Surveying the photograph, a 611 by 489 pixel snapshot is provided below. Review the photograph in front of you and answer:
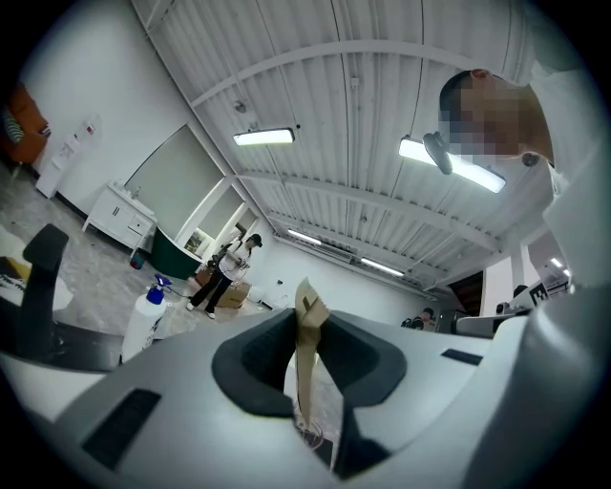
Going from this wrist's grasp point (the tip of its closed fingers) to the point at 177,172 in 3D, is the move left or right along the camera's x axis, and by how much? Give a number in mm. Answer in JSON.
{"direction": "left", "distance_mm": 2580}

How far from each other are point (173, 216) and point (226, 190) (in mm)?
1487

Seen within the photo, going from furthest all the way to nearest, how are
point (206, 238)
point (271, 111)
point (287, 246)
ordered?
point (287, 246) > point (206, 238) > point (271, 111)

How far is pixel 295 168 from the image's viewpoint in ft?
8.275

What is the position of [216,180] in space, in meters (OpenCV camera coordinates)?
(-2.173, -1.506, 3.060)

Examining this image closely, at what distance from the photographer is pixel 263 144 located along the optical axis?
2.293 meters

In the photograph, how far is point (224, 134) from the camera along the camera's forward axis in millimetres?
2352

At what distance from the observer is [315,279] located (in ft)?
15.308

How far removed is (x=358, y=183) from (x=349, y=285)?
3.252 meters

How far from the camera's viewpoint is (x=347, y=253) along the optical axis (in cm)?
422.5

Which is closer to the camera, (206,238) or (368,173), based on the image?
(368,173)

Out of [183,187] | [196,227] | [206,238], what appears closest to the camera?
[183,187]

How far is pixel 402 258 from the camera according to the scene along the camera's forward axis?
126.68 inches

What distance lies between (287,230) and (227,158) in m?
2.903

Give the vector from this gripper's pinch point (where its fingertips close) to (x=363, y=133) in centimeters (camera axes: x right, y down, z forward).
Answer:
(69.0, -135.3, 131.5)

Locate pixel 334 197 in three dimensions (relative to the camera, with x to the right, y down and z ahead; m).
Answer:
(0.575, -0.862, 2.712)

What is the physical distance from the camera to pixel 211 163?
108.97 inches

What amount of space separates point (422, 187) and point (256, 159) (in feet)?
10.008

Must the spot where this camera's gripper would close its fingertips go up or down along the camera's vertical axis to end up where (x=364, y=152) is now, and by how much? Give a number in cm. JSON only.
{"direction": "up", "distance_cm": 122.9}

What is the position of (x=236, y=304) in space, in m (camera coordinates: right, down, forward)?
(-1.495, 1.369, 2.828)

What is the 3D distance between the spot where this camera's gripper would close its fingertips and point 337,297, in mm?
4615

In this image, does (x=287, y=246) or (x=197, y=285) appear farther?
(x=287, y=246)

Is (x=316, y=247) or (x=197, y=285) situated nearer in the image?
(x=197, y=285)

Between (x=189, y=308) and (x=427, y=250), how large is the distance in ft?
14.735

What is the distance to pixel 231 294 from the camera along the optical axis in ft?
8.647

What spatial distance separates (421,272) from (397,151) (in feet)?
10.057

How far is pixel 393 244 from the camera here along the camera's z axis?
307.8 centimetres
